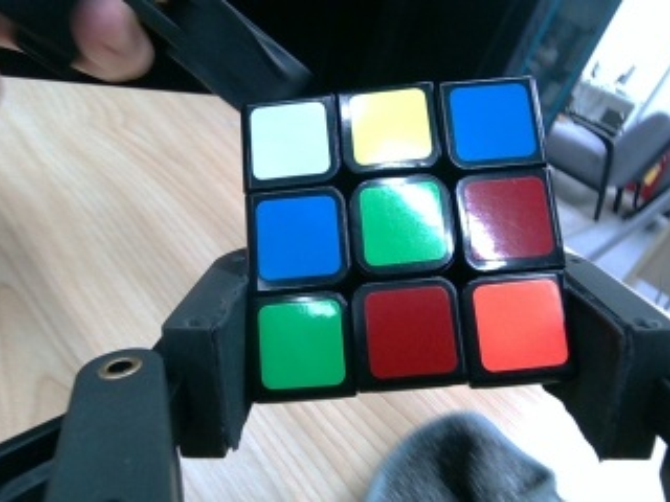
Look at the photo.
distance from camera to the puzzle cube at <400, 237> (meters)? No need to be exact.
The puzzle cube at <400, 237> sits about 0.08m away.

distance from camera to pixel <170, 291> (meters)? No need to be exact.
Pixel <170, 291> sits about 0.24m away.

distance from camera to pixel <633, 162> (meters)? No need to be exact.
Pixel <633, 162> sits about 2.84m away.

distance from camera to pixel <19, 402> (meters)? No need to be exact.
Pixel <19, 402> sits about 0.17m away.

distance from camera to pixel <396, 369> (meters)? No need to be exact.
Pixel <396, 369> sits about 0.08m away.

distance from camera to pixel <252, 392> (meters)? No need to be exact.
Pixel <252, 392> sits about 0.08m away.

